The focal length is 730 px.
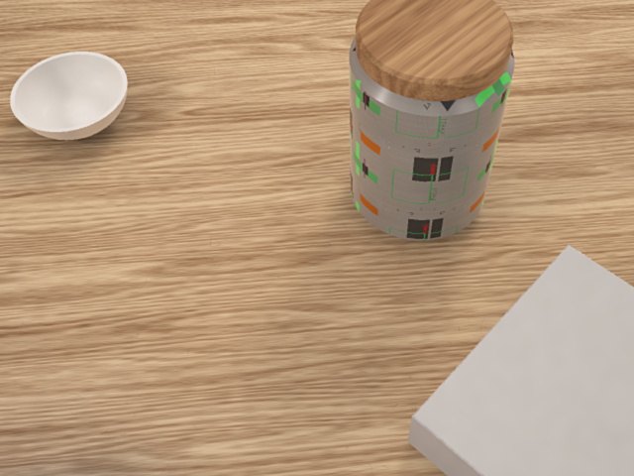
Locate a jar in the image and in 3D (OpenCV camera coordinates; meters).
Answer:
(426,111), at (0.056, -0.064, 0.370)

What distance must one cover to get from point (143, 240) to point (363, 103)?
17.6 centimetres

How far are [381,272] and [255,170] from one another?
0.391 ft

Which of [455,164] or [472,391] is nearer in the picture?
[472,391]

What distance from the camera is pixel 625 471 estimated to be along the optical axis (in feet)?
1.116

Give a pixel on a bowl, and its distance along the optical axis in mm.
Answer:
[70,95], 550 mm

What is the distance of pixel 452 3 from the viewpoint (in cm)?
39.0

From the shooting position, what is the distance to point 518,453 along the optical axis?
1.141ft

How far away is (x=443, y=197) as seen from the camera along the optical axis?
425 mm

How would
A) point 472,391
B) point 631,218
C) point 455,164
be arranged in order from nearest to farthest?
point 472,391
point 455,164
point 631,218

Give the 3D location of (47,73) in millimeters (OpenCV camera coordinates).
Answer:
(-195, -119, 543)

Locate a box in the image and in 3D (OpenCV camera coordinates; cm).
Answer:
(581, 386), at (13.4, 7.5, 36.6)

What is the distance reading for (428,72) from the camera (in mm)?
359

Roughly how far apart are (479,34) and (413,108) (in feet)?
0.173

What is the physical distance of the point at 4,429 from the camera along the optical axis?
0.408 m

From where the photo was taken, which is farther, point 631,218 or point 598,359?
point 631,218

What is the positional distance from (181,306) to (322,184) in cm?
12.5

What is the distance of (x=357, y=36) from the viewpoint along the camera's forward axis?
37.9 centimetres

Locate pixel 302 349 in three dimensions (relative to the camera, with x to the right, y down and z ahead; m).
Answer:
(-0.008, 0.065, 0.426)

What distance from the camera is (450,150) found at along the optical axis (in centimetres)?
39.2
